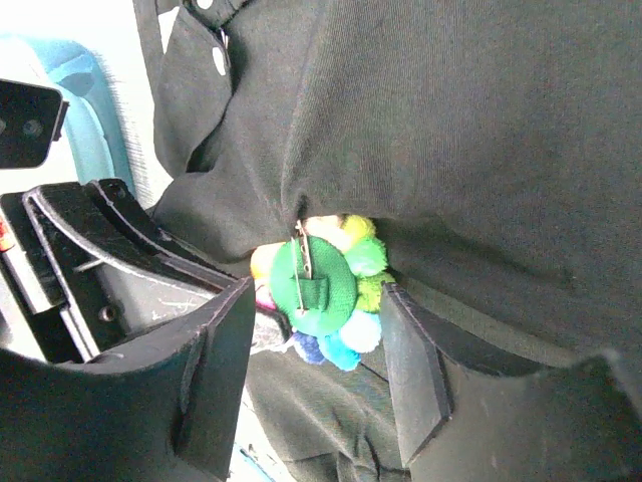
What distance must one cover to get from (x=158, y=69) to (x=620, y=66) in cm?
23.0

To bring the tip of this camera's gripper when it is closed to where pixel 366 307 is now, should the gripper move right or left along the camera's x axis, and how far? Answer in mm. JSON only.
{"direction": "right", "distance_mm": 20}

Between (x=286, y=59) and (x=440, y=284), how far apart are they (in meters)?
0.113

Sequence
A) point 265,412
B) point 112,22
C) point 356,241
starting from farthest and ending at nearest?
point 112,22
point 265,412
point 356,241

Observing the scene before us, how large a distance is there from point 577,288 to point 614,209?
0.98 inches

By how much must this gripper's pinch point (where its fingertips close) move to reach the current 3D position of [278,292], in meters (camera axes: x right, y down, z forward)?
(-0.016, 0.005, 0.022)

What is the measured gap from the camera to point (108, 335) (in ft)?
0.570

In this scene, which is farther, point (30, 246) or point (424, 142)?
point (30, 246)

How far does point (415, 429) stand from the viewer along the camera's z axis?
0.093 metres

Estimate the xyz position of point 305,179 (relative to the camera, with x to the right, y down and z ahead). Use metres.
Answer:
(-0.006, -0.023, 0.150)

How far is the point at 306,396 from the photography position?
9.04 inches

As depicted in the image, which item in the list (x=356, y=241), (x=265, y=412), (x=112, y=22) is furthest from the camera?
(x=112, y=22)

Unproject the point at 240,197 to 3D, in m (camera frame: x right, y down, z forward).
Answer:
(-0.040, -0.021, 0.189)

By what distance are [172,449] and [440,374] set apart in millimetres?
52

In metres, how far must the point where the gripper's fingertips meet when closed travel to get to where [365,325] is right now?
0.025

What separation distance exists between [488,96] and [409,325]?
7.2 cm

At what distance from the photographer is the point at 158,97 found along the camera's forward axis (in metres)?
0.225

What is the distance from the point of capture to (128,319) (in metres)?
0.181

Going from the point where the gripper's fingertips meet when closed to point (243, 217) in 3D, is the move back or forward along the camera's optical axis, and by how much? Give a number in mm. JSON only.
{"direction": "forward", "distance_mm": 38}

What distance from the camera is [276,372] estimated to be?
248 millimetres

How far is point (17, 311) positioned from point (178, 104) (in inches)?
5.02

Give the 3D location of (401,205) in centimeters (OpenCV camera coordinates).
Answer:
(3.0, -1.3, 14.8)

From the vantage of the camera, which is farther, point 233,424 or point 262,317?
point 262,317

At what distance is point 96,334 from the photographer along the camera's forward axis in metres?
0.169

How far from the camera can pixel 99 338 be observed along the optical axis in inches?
6.68

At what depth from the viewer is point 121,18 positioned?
0.274 meters

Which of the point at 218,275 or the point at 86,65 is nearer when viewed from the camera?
the point at 218,275
